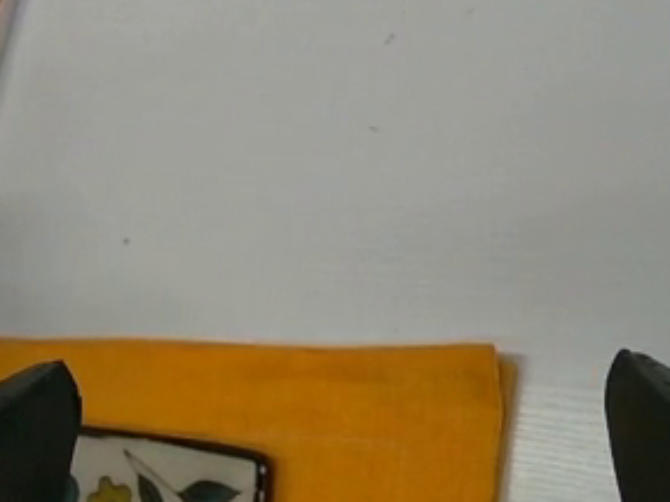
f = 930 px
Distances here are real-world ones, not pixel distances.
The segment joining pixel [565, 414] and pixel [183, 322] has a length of 217 millimetres.
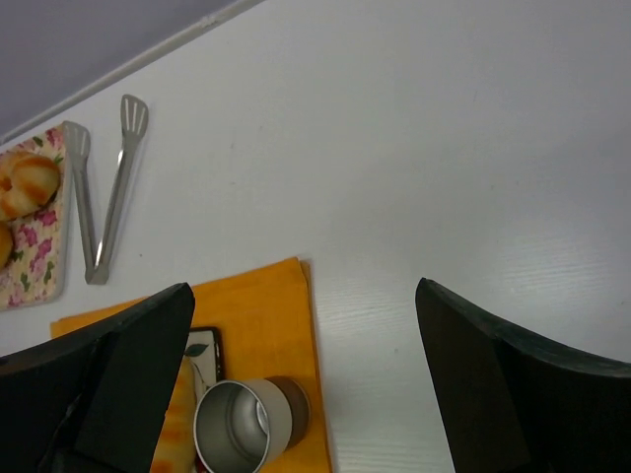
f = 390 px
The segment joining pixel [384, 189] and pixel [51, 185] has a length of 539 millimetres.
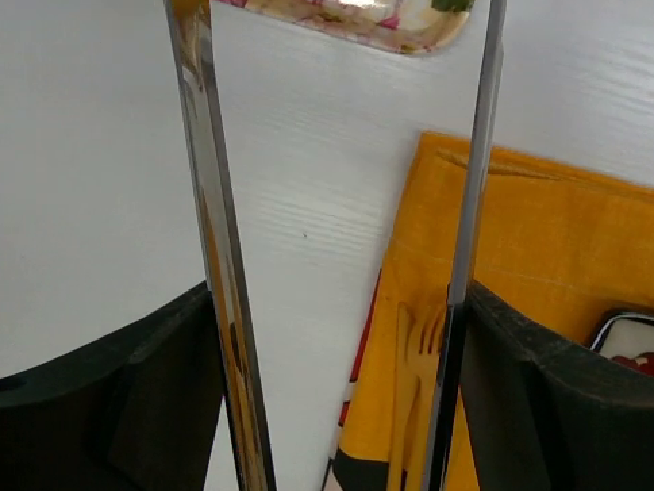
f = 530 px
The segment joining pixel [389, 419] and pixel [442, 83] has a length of 172 millimetres.
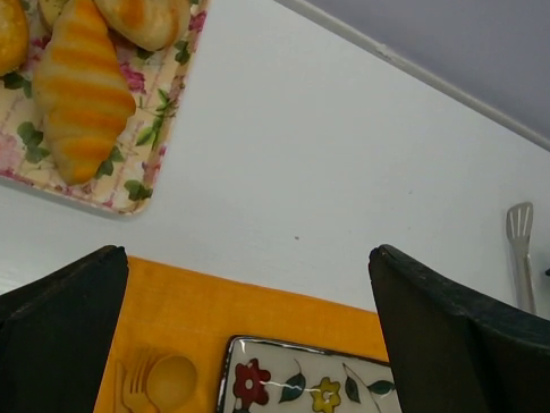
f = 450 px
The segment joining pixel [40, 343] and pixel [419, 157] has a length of 573 millimetres.
